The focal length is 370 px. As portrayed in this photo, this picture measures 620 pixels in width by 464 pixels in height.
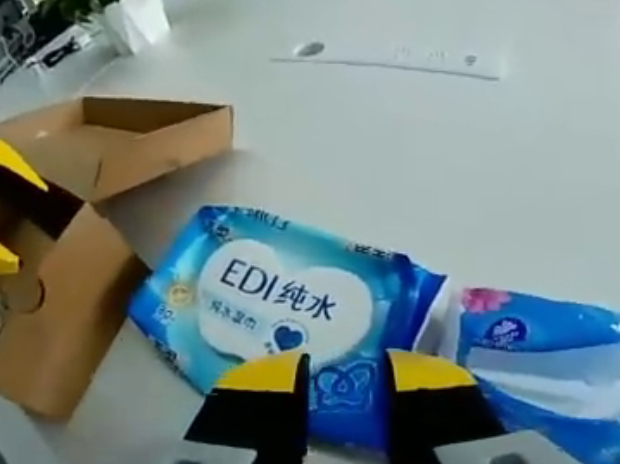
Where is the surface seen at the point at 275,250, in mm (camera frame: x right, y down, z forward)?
(-21, 12, 224)

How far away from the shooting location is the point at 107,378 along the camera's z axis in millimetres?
234

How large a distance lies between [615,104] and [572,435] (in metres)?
0.358

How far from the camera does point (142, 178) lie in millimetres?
244

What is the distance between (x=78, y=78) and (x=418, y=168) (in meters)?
0.811

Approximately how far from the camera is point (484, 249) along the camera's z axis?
0.751 feet

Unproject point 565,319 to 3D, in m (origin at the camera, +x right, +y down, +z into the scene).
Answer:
(0.117, 0.045, 0.137)

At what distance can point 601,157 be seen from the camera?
24.1 centimetres

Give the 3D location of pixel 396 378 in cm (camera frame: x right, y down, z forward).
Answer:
(2.3, 4.1, 9.2)

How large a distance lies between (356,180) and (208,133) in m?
0.132

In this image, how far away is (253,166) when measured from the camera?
331mm

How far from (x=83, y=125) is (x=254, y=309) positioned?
1.417ft

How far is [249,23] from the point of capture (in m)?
0.575

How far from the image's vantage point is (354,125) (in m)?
0.334

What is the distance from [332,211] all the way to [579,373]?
205 mm

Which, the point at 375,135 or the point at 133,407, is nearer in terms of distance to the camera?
the point at 133,407

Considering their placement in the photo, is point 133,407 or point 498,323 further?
point 133,407

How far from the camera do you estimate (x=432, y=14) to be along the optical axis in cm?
45.5

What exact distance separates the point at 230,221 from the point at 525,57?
0.387 metres

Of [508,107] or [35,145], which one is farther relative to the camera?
[35,145]

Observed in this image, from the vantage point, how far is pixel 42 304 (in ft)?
0.620

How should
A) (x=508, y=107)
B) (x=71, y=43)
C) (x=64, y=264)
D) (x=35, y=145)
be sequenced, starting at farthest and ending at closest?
(x=71, y=43)
(x=35, y=145)
(x=508, y=107)
(x=64, y=264)

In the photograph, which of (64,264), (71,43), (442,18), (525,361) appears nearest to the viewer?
(525,361)
